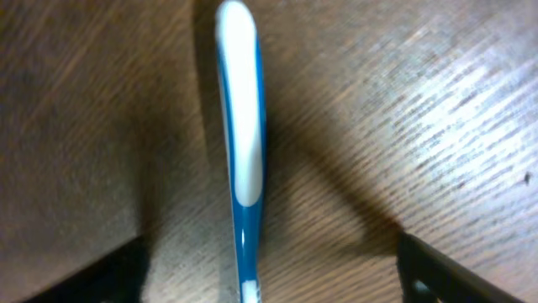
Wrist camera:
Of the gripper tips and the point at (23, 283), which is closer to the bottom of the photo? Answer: the point at (23, 283)
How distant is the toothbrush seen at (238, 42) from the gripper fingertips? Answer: around 2.7 inches
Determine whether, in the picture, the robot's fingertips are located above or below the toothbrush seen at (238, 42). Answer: below
